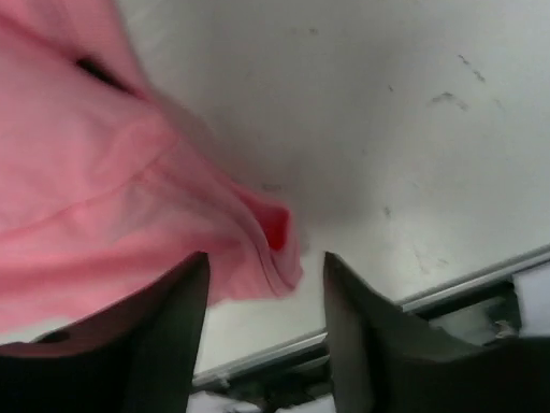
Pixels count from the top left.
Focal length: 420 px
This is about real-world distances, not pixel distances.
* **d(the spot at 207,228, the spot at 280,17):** 3 inches
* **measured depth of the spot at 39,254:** 6 inches
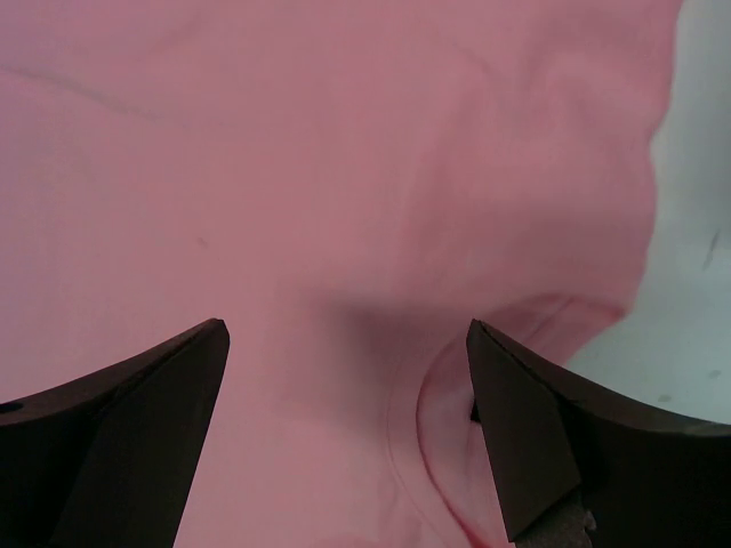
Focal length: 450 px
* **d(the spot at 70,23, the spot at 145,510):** 11 inches
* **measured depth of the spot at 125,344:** 11 inches
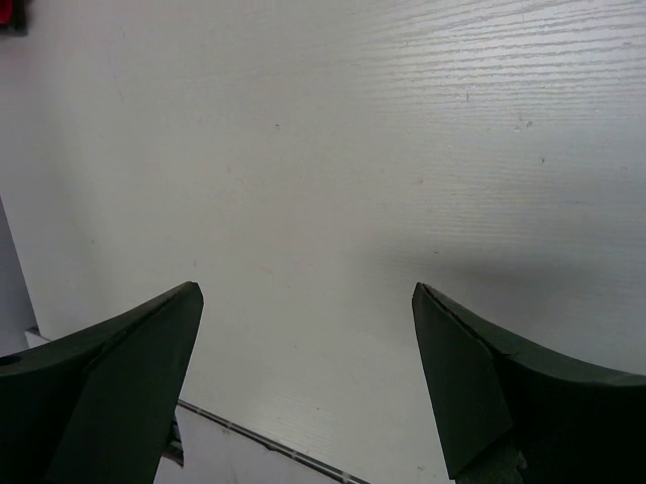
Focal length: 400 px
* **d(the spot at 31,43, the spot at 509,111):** 22 inches
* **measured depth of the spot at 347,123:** 12 inches
